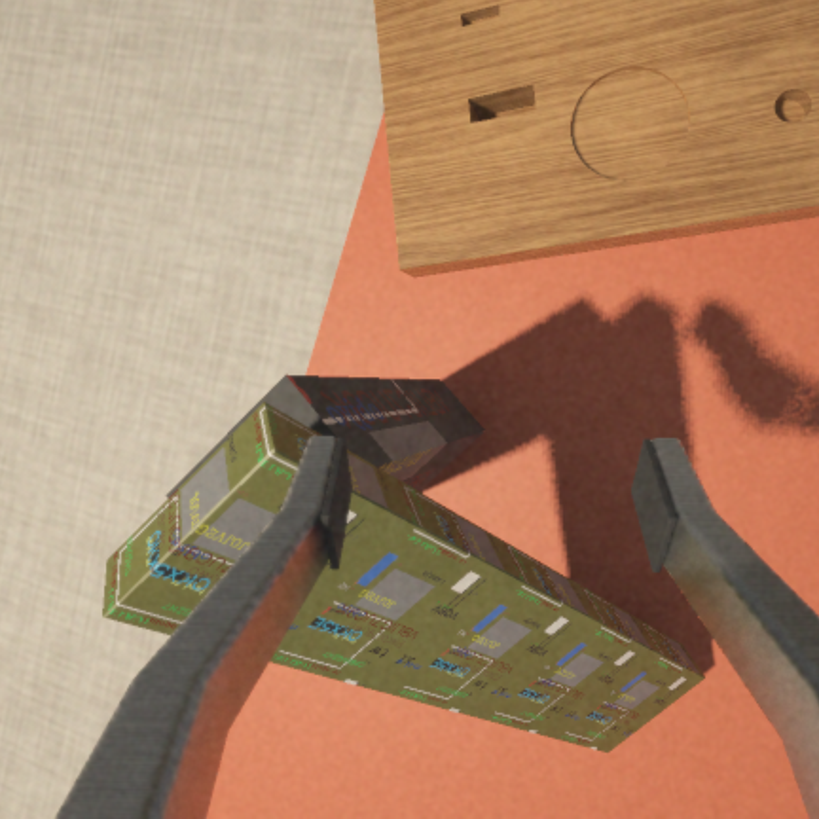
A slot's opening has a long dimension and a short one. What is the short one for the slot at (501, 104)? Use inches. 0.5
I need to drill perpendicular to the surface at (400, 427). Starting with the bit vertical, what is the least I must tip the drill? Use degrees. 90
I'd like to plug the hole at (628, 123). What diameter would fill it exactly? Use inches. 2.1
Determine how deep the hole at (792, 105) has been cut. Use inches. 0.4
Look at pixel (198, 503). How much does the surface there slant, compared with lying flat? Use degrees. 40
